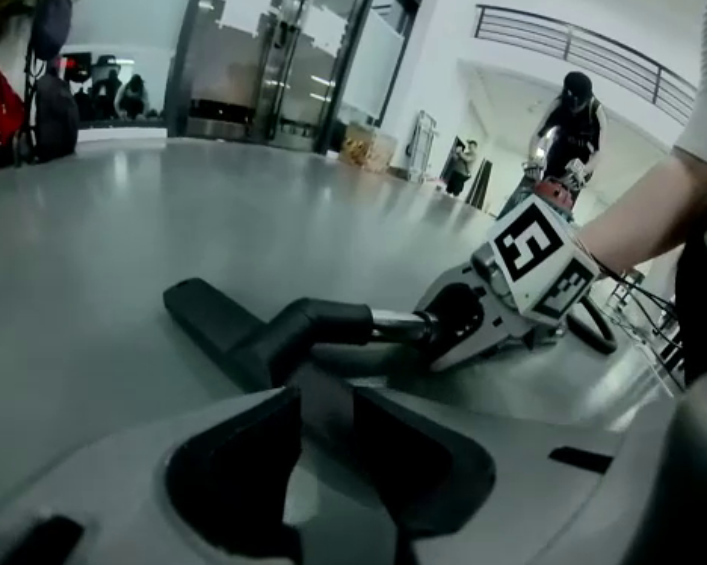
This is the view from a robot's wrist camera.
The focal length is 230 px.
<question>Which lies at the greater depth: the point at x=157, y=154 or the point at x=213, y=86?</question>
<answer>The point at x=213, y=86</answer>
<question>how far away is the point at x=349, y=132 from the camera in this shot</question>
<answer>7.9 ft</answer>
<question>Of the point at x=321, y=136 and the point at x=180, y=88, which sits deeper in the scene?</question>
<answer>The point at x=321, y=136</answer>
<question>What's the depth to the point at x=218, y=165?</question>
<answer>2.7 ft</answer>
